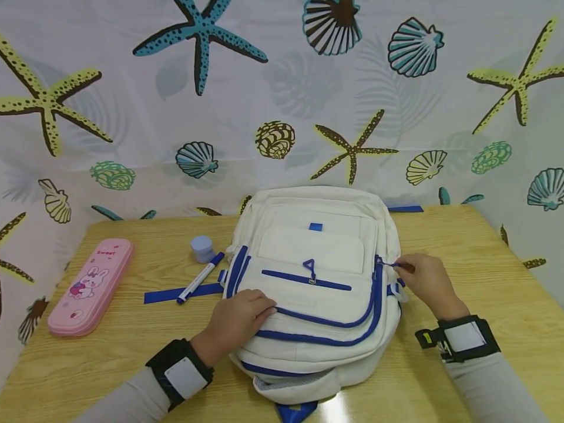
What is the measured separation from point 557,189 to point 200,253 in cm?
71.1

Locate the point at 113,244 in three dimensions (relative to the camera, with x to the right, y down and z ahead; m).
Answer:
(-0.354, 0.078, 0.626)

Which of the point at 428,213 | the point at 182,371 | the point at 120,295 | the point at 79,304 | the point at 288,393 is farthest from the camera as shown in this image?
the point at 428,213

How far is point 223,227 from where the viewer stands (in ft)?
2.396

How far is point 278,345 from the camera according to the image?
43.8cm

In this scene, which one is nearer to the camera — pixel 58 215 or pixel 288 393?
pixel 288 393

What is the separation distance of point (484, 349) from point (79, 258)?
0.759 m

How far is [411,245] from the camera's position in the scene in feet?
2.270

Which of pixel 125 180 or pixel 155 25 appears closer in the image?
pixel 155 25

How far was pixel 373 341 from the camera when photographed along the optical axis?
17.76 inches

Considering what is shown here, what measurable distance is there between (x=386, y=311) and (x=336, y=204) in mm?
272

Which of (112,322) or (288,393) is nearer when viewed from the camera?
(288,393)

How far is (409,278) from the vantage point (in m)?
0.478

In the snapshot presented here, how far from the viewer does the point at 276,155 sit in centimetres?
63.5

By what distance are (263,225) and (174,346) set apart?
1.037 feet

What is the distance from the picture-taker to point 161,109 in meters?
0.534

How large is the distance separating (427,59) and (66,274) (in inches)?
32.68

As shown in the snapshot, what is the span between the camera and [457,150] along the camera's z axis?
0.666 metres

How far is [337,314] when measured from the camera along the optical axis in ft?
1.484

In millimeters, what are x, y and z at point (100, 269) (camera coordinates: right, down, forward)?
(-354, 125, 581)

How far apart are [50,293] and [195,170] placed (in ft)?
1.247

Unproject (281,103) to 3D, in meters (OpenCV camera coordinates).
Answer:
(0.000, -0.221, 0.545)

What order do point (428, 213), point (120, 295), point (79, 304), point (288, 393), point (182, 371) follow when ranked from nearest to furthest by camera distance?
point (182, 371), point (288, 393), point (79, 304), point (120, 295), point (428, 213)
